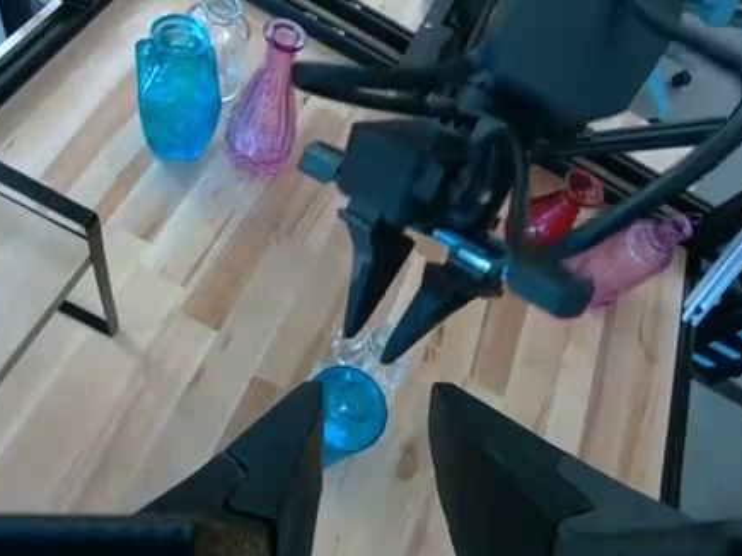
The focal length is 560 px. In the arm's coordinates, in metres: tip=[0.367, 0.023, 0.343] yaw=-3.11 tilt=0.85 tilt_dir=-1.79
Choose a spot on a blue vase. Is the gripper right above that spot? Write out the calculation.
Blue vase: pixel (178, 65)
Where the gripper would land: (225, 540)
Gap right in the picture ≈ -0.079 m
Gap up in the picture ≈ 0.345 m
Picture right, in the arm's axes = (cos(yaw), sin(yaw)) = (cos(-3.11), sin(-3.11)) = (-1.000, -0.032)
Picture up, in the arm's axes = (-sin(yaw), cos(yaw)) = (0.032, -1.000)
Move = gap right · picture right + gap up · picture up = -0.079 · (-1.000, -0.032) + 0.345 · (0.032, -1.000) = (0.090, -0.342) m
New position = tip + move = (0.367, 0.023) + (0.090, -0.342) = (0.457, -0.319) m
Distance to move = √(0.090² + (-0.342)²) = 0.354 m
Lined up (within 0.02 m)? 0.354 ≥ 0.02, so no
